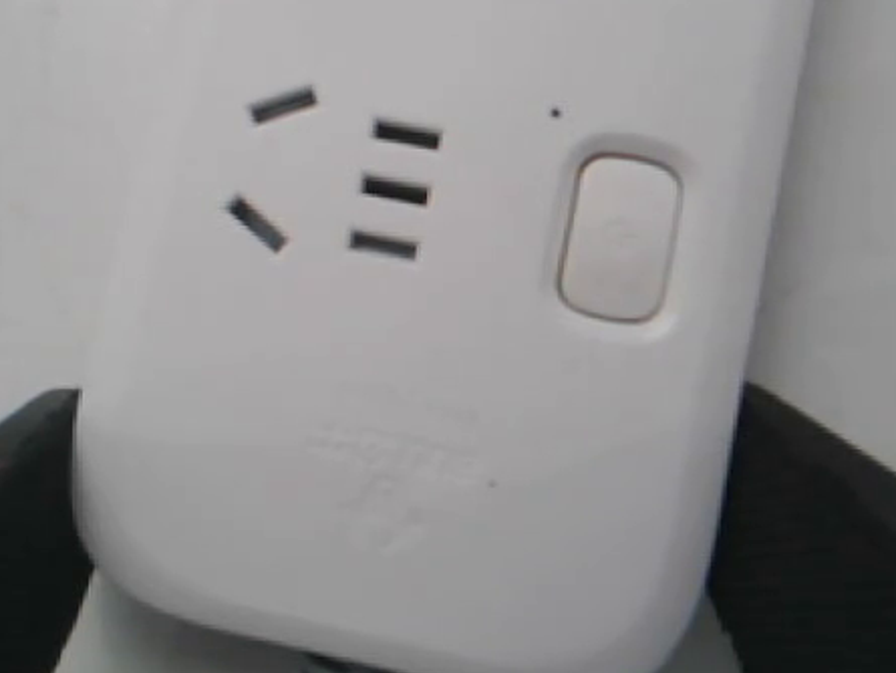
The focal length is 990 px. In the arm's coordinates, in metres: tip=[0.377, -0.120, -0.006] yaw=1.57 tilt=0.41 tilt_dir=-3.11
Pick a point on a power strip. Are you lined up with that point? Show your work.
Power strip: pixel (415, 399)
Spot straight below the gripper: (404, 497)
Offset right in the image ≈ 0.001 m
Offset up in the image ≈ 0.013 m
Image right, in the arm's axes = (cos(yaw), sin(yaw)) = (cos(1.57), sin(1.57)) = (0.001, 1.000)
Image up, in the arm's axes = (-sin(yaw), cos(yaw)) = (-1.000, 0.001)
Move = offset right × image right + offset up × image up = 0.001 × (0.001, 1.000) + 0.013 × (-1.000, 0.001) = (-0.013, 0.001) m
New position = tip + move = (0.377, -0.120) + (-0.013, 0.001) = (0.364, -0.119) m
Length of the move = √((-0.013)² + 0.001²) = 0.013 m
Lined up (within 0.02 m)? 0.013 < 0.02, so yes
